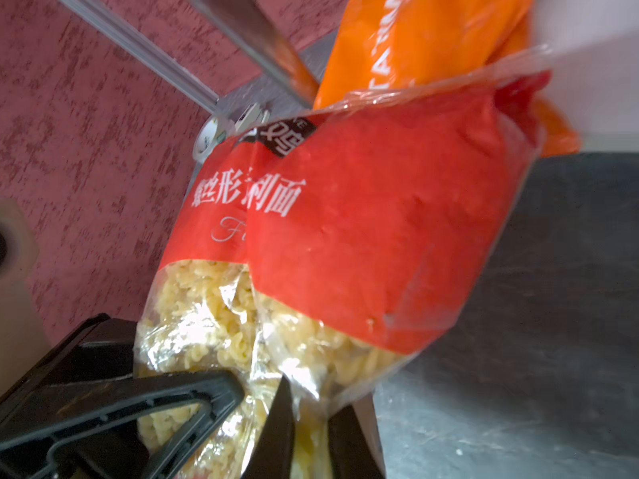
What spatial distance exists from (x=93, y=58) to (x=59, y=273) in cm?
43.6

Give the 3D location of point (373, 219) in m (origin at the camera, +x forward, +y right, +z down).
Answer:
(0.084, 0.016, -0.006)

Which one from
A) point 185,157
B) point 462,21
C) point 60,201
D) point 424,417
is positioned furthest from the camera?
point 185,157

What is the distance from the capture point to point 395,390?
0.763ft

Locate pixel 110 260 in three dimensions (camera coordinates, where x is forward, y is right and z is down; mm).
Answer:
(593, -478, 45)

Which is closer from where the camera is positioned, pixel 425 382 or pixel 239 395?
pixel 239 395

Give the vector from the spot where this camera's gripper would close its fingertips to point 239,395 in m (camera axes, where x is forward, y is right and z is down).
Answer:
(0.005, -0.024, 0.006)

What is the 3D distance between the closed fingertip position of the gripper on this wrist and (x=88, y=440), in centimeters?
8.5

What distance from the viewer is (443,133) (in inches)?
3.46

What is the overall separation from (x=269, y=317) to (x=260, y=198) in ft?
0.132

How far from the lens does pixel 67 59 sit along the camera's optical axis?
0.518 meters

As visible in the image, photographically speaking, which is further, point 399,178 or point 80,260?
point 80,260

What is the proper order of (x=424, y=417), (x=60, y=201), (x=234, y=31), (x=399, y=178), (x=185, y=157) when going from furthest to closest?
(x=185, y=157) > (x=60, y=201) > (x=424, y=417) > (x=234, y=31) > (x=399, y=178)

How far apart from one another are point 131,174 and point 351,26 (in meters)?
0.625

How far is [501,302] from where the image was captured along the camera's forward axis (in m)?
0.207

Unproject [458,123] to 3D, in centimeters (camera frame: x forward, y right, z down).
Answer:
(8.8, 4.4, -3.5)

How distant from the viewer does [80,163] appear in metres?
0.544

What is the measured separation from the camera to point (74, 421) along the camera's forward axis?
9.0 cm

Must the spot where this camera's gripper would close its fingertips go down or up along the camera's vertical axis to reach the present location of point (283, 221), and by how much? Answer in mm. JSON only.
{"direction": "up", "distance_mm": 54}

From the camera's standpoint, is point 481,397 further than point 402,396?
No

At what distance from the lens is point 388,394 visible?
236 mm

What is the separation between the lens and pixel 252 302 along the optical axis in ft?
0.338

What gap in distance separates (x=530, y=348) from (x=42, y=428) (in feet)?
0.842

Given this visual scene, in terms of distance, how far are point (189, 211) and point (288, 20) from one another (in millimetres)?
514

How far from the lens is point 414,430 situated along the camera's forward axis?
0.711 feet

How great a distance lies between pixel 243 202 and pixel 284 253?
0.105 feet

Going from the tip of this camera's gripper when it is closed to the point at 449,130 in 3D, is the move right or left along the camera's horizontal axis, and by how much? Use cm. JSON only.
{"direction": "right", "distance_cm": 4.7}
